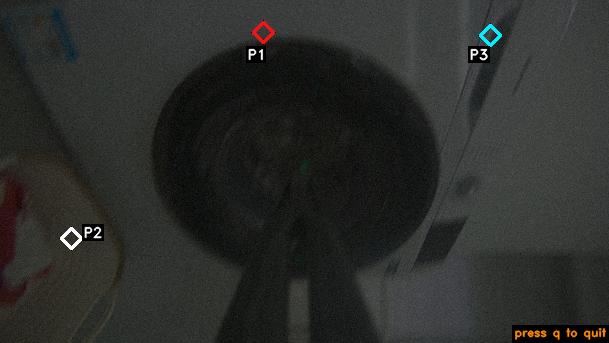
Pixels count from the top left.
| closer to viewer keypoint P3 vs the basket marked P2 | keypoint P3 |
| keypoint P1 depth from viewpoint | 12.5 in |
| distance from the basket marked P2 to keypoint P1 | 19.8 in |
